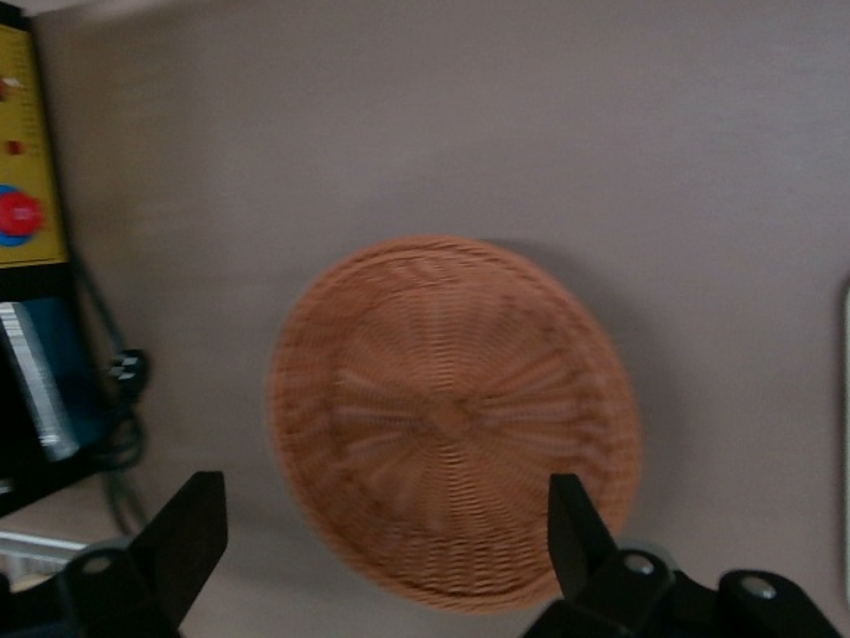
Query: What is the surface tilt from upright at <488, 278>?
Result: 35 deg
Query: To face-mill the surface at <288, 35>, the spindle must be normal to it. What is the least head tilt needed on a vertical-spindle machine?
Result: 0 deg
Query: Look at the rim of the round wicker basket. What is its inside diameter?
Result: 271 millimetres
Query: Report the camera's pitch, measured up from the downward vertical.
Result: 23 deg
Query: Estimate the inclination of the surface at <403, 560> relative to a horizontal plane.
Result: 56 deg
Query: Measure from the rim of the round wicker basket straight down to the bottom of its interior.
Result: 42 millimetres
